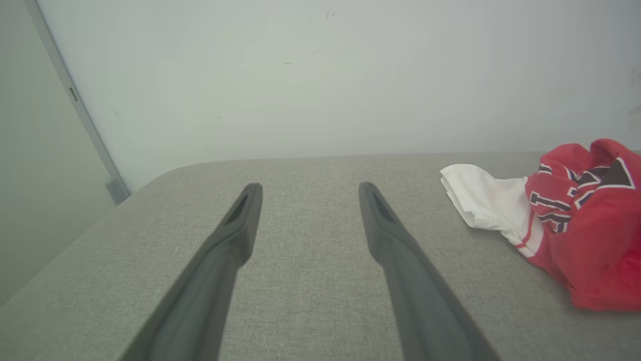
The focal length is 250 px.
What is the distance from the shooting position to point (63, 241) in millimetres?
619

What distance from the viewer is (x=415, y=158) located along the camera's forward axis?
1.431ft

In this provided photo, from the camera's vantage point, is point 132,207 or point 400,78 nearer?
point 132,207

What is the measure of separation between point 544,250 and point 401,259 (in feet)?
0.772

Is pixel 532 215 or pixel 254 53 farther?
pixel 254 53

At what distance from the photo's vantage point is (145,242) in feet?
0.993

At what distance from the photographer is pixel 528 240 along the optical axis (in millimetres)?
225

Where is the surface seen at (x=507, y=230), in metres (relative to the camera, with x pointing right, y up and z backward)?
(0.187, -0.058, -0.238)

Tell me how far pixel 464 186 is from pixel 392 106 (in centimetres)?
34.4

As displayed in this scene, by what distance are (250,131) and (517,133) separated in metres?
0.700

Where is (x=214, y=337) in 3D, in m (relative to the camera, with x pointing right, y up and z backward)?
(-0.027, -0.042, -0.061)

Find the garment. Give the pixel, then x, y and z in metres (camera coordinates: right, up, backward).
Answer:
(576, 220), at (0.206, -0.038, -0.185)

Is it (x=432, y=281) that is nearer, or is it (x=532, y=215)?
(x=432, y=281)

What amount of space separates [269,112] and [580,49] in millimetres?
739

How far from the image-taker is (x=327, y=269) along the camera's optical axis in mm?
239

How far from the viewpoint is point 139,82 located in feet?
2.086

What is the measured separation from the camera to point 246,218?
84 millimetres

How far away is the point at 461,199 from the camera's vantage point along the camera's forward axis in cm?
29.5
